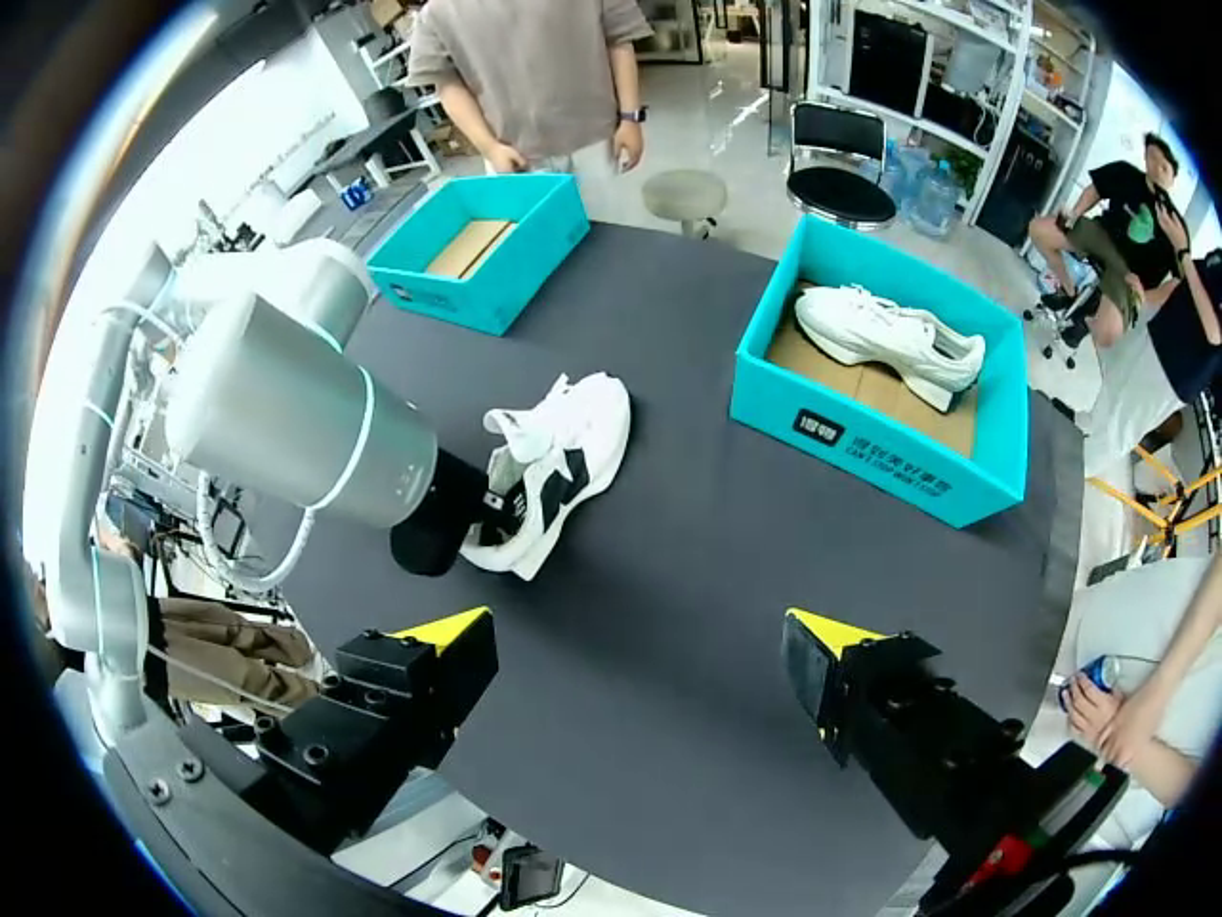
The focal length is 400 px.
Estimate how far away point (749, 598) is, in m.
0.44
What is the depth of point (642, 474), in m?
0.51
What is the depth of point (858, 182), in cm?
97.8
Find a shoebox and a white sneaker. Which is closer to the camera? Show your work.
Shoebox: at (957, 463), depth ≈ 32.1 cm
White sneaker: at (558, 459), depth ≈ 45.2 cm
Compare the depths: 32.1 < 45.2
Answer: shoebox
